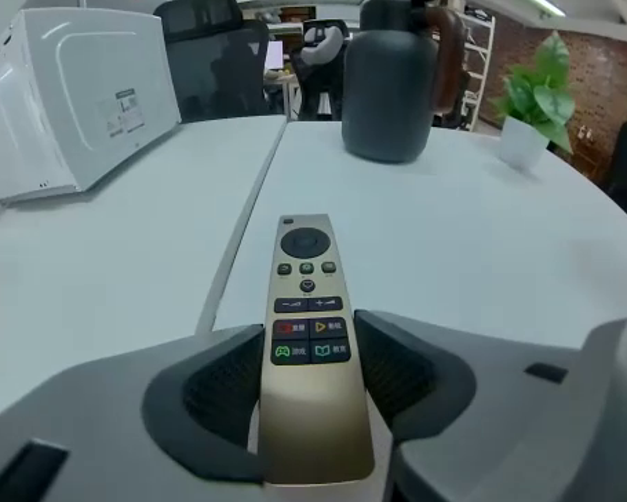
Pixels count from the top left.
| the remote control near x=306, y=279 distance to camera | 0.118 m |
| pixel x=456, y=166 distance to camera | 0.270 m |
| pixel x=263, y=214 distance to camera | 0.192 m |
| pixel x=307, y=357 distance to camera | 0.092 m |
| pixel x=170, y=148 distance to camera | 0.297 m |
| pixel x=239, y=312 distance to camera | 0.126 m |
